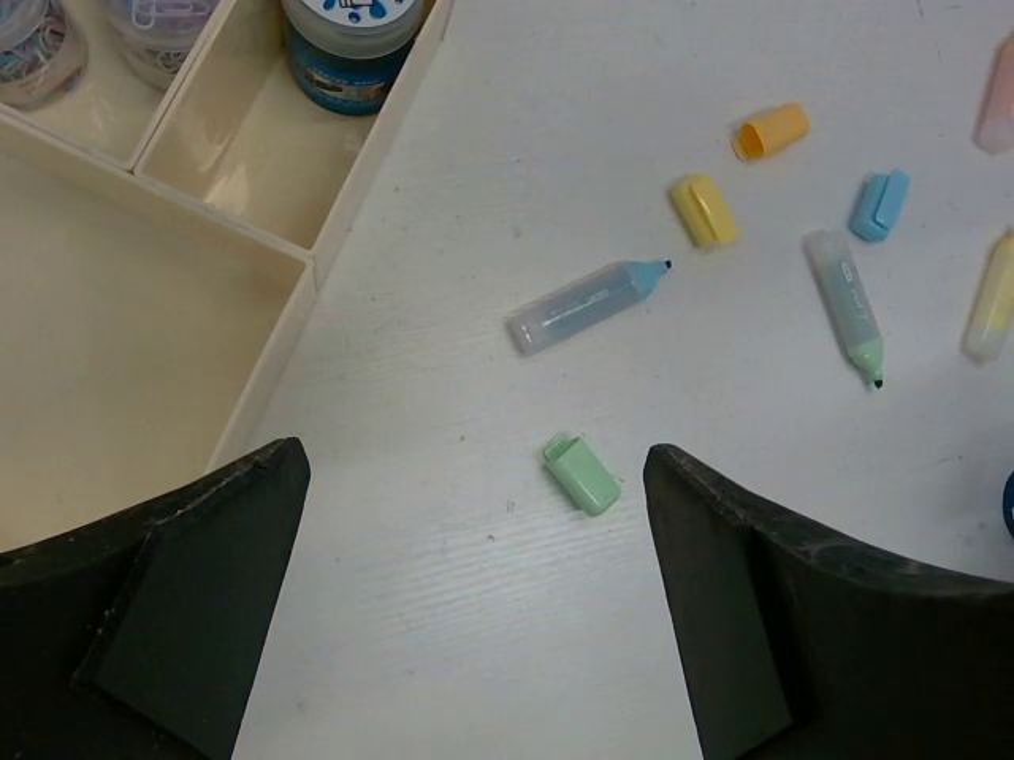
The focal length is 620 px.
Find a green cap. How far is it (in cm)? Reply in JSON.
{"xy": [572, 463], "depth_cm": 32.9}
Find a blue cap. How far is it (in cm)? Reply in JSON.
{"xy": [878, 209], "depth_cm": 39.0}
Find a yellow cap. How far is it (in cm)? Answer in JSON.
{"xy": [699, 201], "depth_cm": 35.9}
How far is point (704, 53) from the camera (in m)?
0.385
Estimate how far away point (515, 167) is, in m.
0.350
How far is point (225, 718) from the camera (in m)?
0.109
